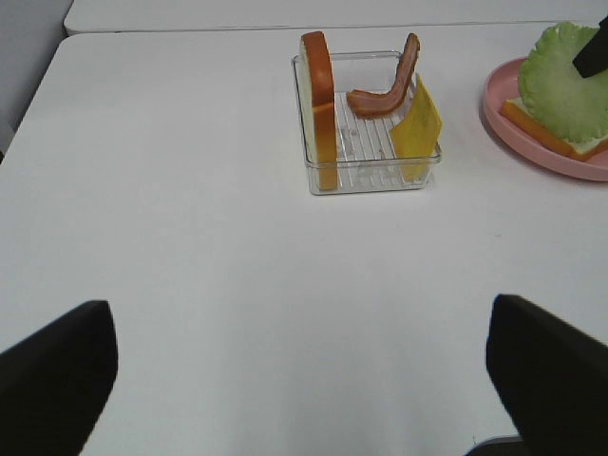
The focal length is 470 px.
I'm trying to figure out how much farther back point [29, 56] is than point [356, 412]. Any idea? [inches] 10.4 inches
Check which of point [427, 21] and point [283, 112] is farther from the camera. Point [427, 21]
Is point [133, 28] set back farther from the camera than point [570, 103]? Yep
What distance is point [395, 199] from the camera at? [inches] 19.0 inches
